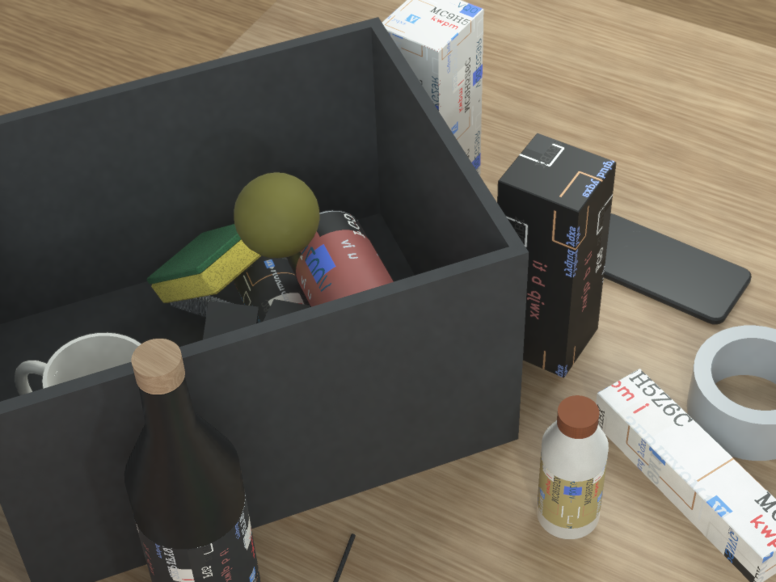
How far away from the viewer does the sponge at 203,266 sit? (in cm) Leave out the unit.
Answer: 117.1
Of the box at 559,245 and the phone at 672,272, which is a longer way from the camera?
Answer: phone
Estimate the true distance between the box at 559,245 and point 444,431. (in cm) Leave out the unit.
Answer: 17.2
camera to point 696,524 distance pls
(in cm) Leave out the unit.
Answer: 114.3
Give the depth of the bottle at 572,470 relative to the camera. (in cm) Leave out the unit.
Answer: 107.6
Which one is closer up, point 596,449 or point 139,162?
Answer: point 596,449
